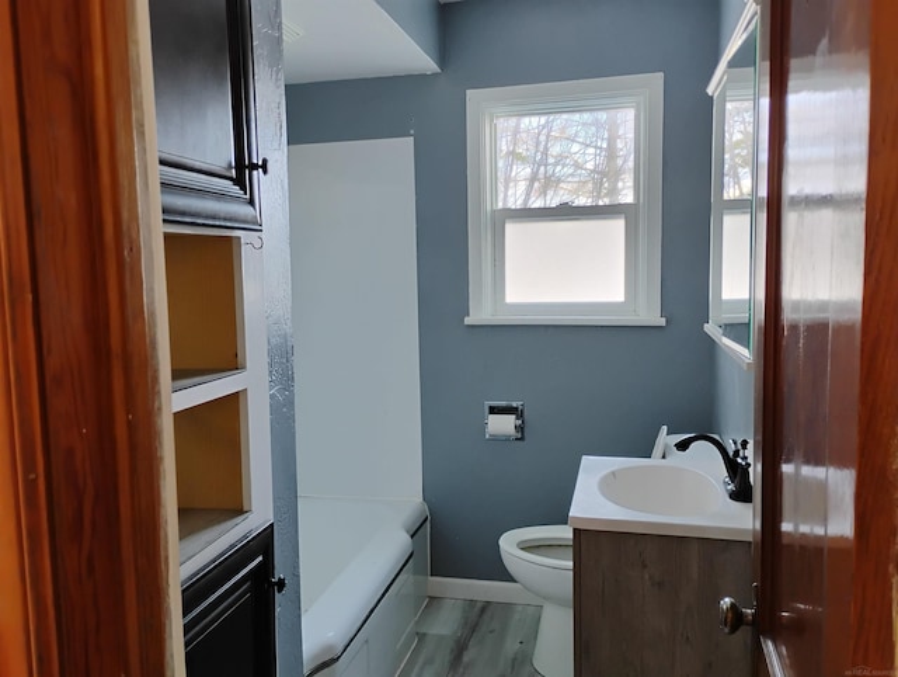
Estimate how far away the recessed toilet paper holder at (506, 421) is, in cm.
300.8
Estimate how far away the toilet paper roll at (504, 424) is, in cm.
300.2
